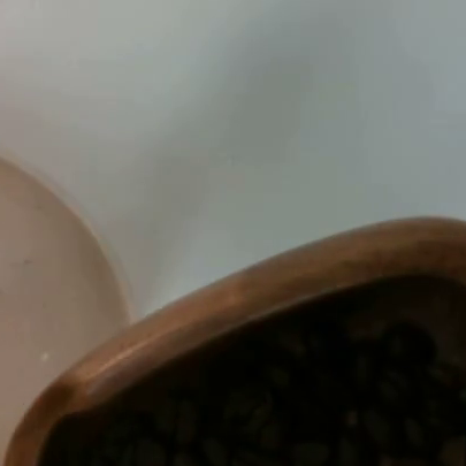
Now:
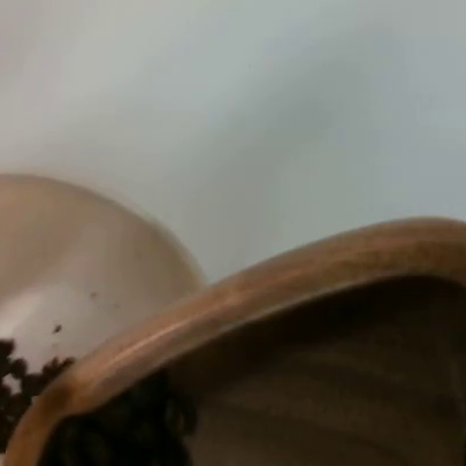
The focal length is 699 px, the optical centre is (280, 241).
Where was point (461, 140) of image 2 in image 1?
[393, 61]
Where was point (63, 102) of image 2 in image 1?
out of view
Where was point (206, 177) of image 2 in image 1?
[125, 124]
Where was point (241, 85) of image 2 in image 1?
[152, 22]
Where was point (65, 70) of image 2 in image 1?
out of view
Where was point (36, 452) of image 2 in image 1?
on the gripper
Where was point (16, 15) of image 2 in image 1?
out of view
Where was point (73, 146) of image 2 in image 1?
out of view
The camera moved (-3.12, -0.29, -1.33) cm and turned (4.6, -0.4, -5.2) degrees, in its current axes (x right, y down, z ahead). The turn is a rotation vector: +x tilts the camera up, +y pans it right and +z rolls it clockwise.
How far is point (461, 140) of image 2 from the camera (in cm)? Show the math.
Match in image 1: (393, 61)
Lens distortion: small
Without the rotation = (393, 61) rotated by (-4.6, 0.4, 5.2) degrees = (409, 130)
Parallax in x = 409 - 461 = -52 px
Pixels from centre = 409 - 280 = 129 px
Depth = (focal length × move right - pixels from centre × move ahead) / parallax = (699 × (-3.12) - 129 × (-1.33)) / (-52) = (-2180.88 - (-171.57)) / (-52) = -2009.31 / (-52) = 38.6 cm
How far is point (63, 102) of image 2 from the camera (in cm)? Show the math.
Match in image 1: out of view, so can't triangulate
Estimated depth ≈ 35.7 cm
